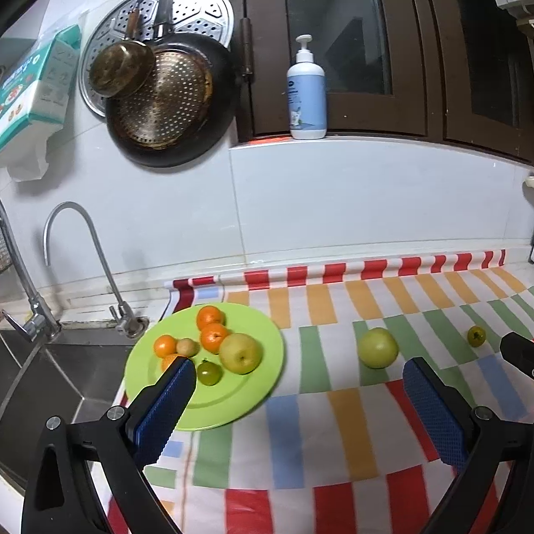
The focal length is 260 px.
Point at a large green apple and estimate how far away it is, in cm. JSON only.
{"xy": [378, 348], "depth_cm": 27.8}
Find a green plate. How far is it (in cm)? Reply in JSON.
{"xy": [256, 387], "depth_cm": 27.0}
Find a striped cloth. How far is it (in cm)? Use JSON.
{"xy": [336, 421], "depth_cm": 24.3}
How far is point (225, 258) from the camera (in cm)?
45.2
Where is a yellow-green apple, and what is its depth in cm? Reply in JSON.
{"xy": [240, 353], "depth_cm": 28.0}
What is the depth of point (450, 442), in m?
0.061
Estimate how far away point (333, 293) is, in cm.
44.2
